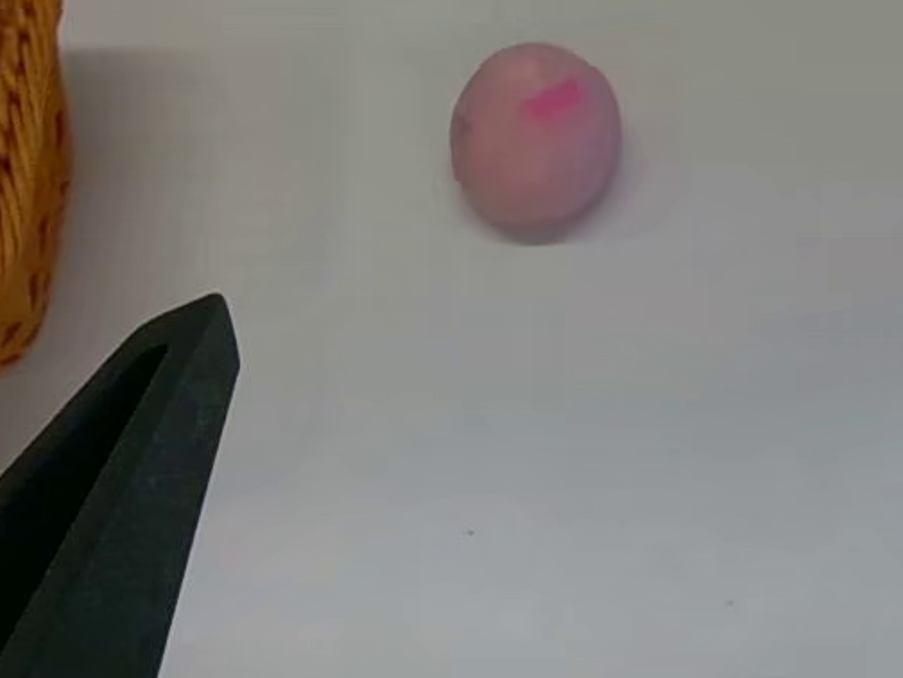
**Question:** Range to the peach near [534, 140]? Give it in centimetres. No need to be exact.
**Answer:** 44 centimetres

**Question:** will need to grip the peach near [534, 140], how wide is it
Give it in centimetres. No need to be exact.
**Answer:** 7 centimetres

